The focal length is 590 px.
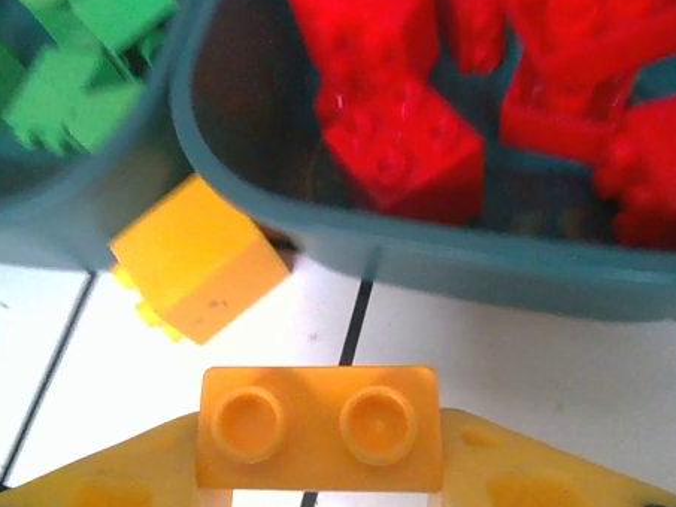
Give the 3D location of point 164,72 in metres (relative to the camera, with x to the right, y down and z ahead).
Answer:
(-0.046, -0.048, 0.151)

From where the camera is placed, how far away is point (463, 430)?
84 millimetres

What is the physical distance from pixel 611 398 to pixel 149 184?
0.14 meters

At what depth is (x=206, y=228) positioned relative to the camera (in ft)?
0.56

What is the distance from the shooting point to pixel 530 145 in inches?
7.17

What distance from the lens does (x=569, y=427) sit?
0.524ft

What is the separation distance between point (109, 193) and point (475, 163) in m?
0.10

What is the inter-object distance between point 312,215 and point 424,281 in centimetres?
4.5

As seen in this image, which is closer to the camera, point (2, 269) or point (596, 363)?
point (596, 363)

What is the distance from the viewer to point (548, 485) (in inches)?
2.81

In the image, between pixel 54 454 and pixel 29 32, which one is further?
pixel 29 32

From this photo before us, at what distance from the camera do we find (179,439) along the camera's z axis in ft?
0.27

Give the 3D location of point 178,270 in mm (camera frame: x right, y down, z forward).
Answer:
(-46, 5, 168)

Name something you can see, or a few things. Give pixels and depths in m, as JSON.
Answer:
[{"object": "red legos", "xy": [397, 142], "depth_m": 0.158}, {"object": "orange brick", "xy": [321, 427], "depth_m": 0.076}]

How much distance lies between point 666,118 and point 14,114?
228 mm

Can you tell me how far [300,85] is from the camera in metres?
0.21

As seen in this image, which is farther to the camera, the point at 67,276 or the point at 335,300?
the point at 67,276

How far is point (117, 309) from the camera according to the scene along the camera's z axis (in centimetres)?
20.3
